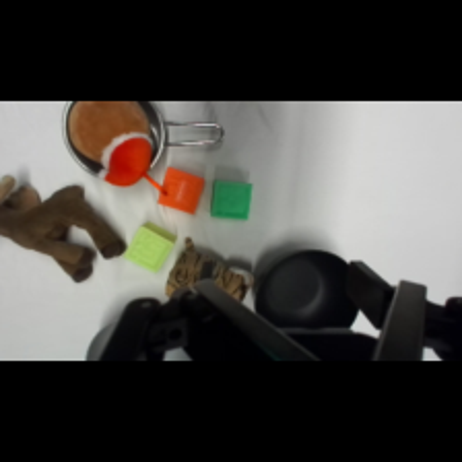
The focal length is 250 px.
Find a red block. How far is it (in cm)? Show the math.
Location: (182, 190)
Opposite edges: (163, 185), (199, 196)
Span in pixels = sqrt((199 - 163)^2 + (196 - 185)^2) = 38 px
Physical span: about 5.2 cm
Depth = focal length * physical span / span in pixels = 250 * 5.2 / 38 = 34.2 cm
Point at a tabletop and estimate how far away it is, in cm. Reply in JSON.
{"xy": [351, 176], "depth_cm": 43.0}
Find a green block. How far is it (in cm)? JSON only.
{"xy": [232, 199], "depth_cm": 38.2}
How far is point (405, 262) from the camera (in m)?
0.471
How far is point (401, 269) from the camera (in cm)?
47.3
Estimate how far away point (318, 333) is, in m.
0.087
